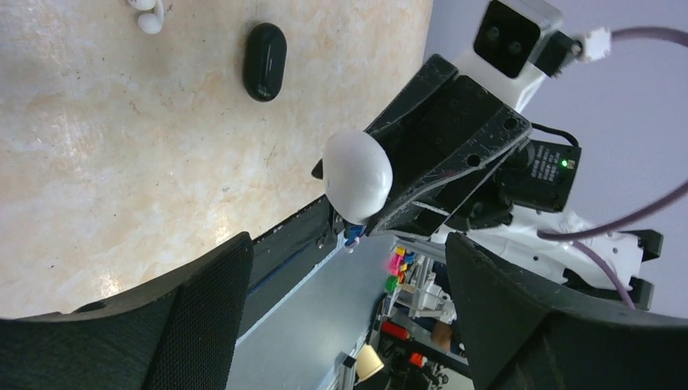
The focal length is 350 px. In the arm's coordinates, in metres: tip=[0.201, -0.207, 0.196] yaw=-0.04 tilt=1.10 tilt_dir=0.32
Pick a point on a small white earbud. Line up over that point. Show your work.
Small white earbud: at (151, 20)
Where the gripper would land: (98, 153)
Gap right in the image: about 0.053 m
Gap up in the image: about 0.073 m
Image right, in the arm's axes = (cos(yaw), sin(yaw)) = (cos(-0.04), sin(-0.04)) = (0.999, -0.040)
Image up, in the arm's axes = (-sin(yaw), cos(yaw)) = (0.040, 0.999)
Move = gap right * image right + gap up * image up = 0.053 * (0.999, -0.040) + 0.073 * (0.040, 0.999) = (0.056, 0.071) m
Goal = tip + move = (0.201, -0.207) + (0.056, 0.071) = (0.257, -0.136) m
Length of the move = sqrt(0.056^2 + 0.071^2) = 0.090 m
Lined up before the move (within 0.02 m)? 0.090 >= 0.02, so no
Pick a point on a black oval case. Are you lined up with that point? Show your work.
Black oval case: at (266, 42)
Where the gripper would land: (98, 153)
Gap right in the image: about 0.146 m
Gap up in the image: about 0.049 m
Image right, in the arm's axes = (cos(yaw), sin(yaw)) = (cos(-0.04), sin(-0.04)) = (0.999, -0.040)
Image up, in the arm's axes = (-sin(yaw), cos(yaw)) = (0.040, 0.999)
Move = gap right * image right + gap up * image up = 0.146 * (0.999, -0.040) + 0.049 * (0.040, 0.999) = (0.148, 0.043) m
Goal = tip + move = (0.201, -0.207) + (0.148, 0.043) = (0.349, -0.164) m
Length of the move = sqrt(0.148^2 + 0.043^2) = 0.154 m
Lined up (within 0.02 m)? 0.154 >= 0.02, so no
